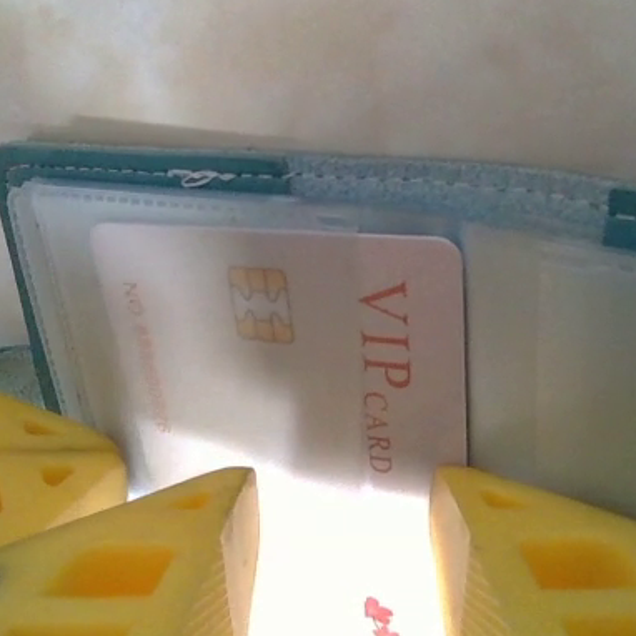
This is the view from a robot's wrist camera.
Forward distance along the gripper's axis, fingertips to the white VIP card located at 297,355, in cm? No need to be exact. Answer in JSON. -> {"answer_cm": 1}
